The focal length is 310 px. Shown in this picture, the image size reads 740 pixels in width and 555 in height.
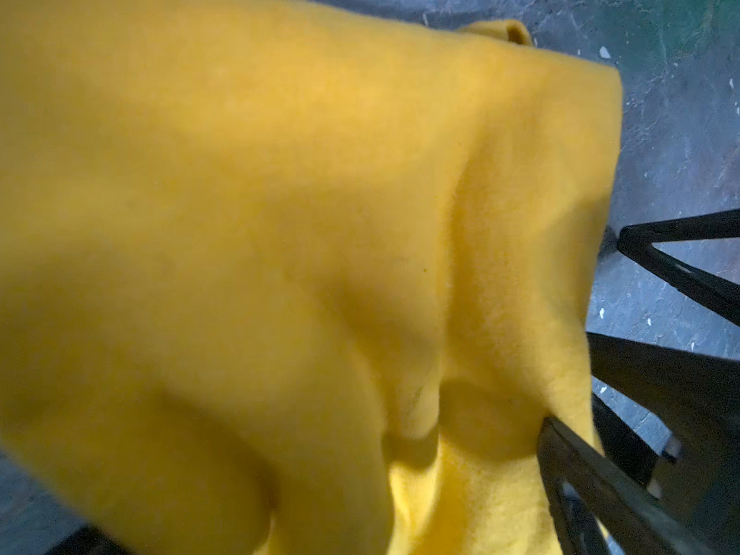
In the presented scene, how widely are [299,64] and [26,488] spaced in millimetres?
115

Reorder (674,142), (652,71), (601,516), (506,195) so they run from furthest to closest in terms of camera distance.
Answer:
(674,142), (652,71), (506,195), (601,516)

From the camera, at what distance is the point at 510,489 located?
10.0cm

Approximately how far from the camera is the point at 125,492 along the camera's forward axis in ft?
0.22

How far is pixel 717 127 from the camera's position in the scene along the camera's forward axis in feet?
0.68

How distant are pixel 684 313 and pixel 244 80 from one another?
1.014 ft

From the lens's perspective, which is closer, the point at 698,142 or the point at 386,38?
the point at 386,38

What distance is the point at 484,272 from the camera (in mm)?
95

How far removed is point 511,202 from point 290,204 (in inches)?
2.59

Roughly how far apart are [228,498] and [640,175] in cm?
23.8

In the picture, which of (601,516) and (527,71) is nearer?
(601,516)

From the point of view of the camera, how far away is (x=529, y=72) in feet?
0.32

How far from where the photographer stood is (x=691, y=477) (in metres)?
0.08

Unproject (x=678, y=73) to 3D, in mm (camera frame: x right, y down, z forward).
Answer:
(189, -116, 177)

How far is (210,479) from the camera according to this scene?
2.94 inches

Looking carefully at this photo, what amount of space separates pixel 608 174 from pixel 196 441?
0.15 metres

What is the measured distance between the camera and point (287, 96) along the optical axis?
0.08 m

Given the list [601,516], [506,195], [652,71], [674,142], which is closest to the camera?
[601,516]

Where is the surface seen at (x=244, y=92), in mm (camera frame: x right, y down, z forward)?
(-29, -41, 73)

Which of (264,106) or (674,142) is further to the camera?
(674,142)

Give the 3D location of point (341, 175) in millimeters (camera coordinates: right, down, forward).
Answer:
(-7, -25, 82)

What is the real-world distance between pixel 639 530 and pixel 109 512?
0.10 meters

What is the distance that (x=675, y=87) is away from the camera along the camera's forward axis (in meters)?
0.18
